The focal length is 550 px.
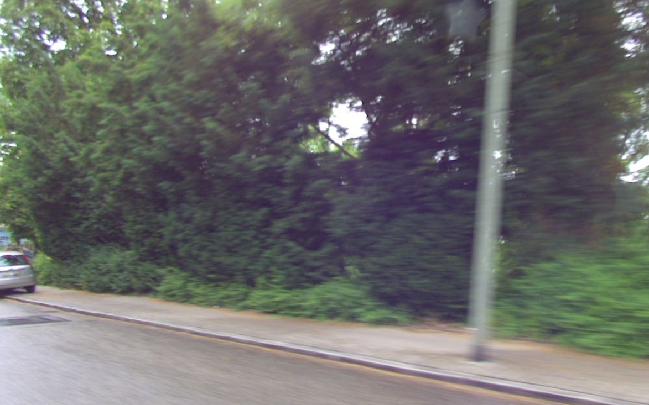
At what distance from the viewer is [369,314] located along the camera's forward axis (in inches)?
393

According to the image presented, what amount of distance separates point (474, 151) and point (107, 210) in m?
14.7

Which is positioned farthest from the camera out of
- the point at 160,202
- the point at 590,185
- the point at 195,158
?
the point at 160,202

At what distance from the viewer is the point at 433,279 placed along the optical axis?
9399 mm

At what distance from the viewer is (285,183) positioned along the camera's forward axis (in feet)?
40.5

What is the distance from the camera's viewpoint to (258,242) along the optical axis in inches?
497

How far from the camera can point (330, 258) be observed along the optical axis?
11.5 m

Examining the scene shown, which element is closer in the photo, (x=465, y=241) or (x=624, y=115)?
(x=624, y=115)

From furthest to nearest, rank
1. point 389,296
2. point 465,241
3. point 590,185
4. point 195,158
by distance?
point 195,158 → point 389,296 → point 465,241 → point 590,185

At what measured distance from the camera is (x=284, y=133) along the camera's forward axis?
1220cm

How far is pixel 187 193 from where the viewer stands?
1433 centimetres

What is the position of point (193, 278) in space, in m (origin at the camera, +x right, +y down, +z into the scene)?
(-3.51, 2.02, 15.27)

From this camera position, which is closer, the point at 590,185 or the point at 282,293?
the point at 590,185

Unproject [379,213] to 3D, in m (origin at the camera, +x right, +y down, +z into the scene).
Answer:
(1.02, 0.20, 10.16)

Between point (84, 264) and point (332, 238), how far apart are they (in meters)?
12.5

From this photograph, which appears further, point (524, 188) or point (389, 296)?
point (389, 296)

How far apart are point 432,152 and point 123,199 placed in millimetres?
11515

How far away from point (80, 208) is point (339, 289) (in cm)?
1296

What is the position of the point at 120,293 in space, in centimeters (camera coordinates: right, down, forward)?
(-645, 284, 1819)

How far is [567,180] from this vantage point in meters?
8.30

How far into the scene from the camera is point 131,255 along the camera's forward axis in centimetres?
1806

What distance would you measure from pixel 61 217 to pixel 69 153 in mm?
2853

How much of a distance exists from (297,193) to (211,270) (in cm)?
365
